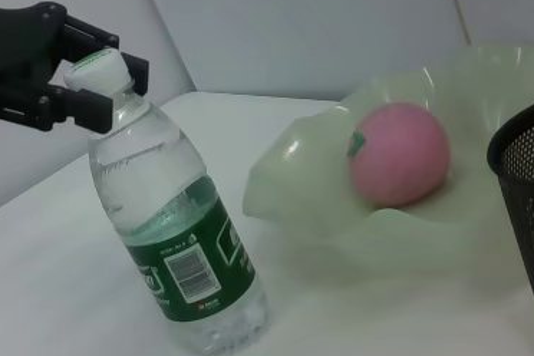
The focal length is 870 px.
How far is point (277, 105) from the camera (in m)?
0.83
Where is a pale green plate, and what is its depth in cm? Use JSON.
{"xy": [299, 190], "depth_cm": 57.3}
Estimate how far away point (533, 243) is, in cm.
33.7
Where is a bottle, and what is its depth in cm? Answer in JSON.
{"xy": [155, 190], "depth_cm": 45.0}
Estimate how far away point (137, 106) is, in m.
0.45
